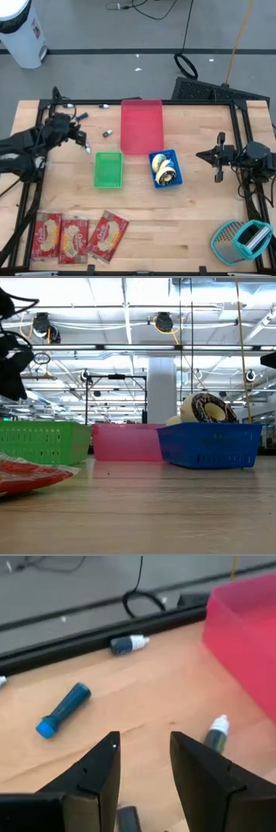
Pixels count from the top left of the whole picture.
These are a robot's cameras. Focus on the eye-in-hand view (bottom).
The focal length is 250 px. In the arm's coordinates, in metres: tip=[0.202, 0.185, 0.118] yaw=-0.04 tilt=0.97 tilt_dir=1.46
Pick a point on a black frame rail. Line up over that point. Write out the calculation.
Black frame rail: pixel (27, 652)
Where the gripper would land: (119, 805)
Error right in the image ≈ -0.107 m
Error up in the image ≈ 0.159 m
Image right, in the arm's axes = (cos(yaw), sin(yaw)) = (cos(-0.04), sin(-0.04)) = (0.999, -0.040)
Image up, in the arm's axes = (-sin(yaw), cos(yaw)) = (0.040, 0.999)
Move = error right × image right + error up × image up = -0.107 × (0.999, -0.040) + 0.159 × (0.040, 0.999) = (-0.101, 0.163) m
Target = tip + move = (0.202, 0.185) + (-0.101, 0.163) = (0.101, 0.348) m
Distance to move = √((-0.101)² + 0.163²) = 0.192 m
Already lined up (within 0.02 m)? 0.192 ≥ 0.02, so no
